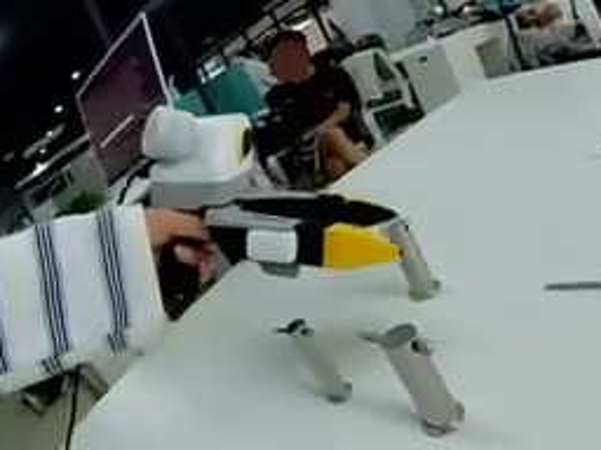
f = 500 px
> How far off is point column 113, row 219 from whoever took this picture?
Around 0.33 metres
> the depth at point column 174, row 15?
Around 1.92 metres
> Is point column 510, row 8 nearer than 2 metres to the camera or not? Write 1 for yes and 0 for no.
0
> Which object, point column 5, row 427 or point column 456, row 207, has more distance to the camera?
Point column 5, row 427
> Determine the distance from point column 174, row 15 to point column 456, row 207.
Around 1.80 metres
